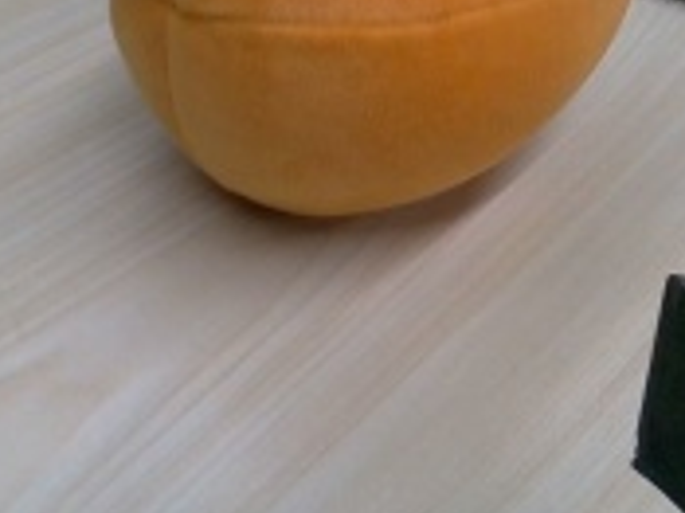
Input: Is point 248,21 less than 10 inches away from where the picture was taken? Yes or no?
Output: Yes
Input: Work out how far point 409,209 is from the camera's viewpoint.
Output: 10.1 inches
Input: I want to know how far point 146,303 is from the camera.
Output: 8.8 inches
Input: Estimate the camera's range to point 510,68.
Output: 7.8 inches
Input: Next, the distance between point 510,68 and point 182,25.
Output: 2.9 inches
